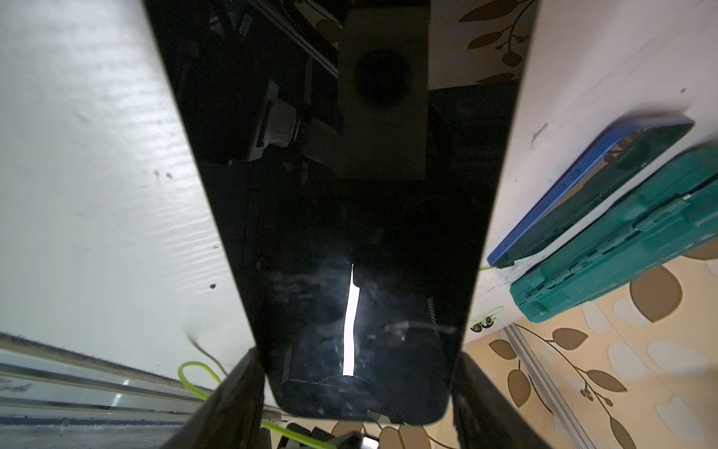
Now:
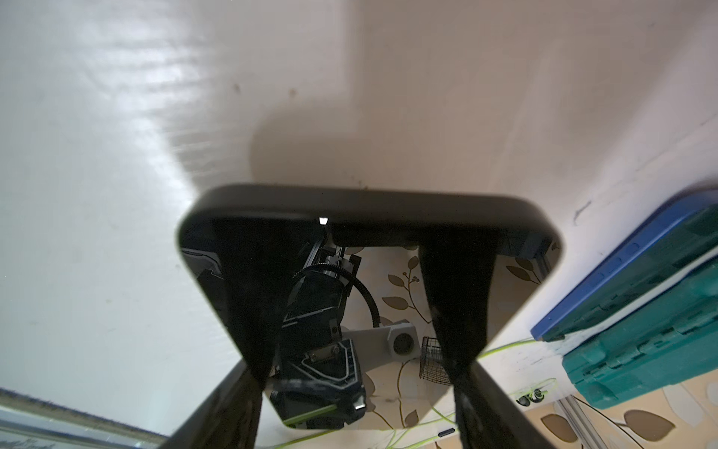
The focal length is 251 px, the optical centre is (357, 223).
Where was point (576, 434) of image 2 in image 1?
[516, 353]
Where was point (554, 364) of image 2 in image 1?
[503, 293]
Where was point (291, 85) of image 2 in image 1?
out of view
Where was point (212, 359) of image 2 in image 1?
[196, 285]
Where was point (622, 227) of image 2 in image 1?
[569, 154]
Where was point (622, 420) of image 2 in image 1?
[550, 337]
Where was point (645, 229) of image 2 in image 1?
[586, 155]
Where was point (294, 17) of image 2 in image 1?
out of view
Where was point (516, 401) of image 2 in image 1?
[470, 329]
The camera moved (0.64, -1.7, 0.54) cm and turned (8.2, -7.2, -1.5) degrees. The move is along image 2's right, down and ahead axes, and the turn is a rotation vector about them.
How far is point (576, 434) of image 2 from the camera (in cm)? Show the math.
Same point in image 1: (516, 353)
Lens distortion: small, but non-square pixels can throw off triangulation
Depth ≈ 69.5 cm
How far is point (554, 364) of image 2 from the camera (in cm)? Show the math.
Same point in image 1: (503, 293)
Lens distortion: small, but non-square pixels can throw off triangulation
Depth ≈ 34.7 cm
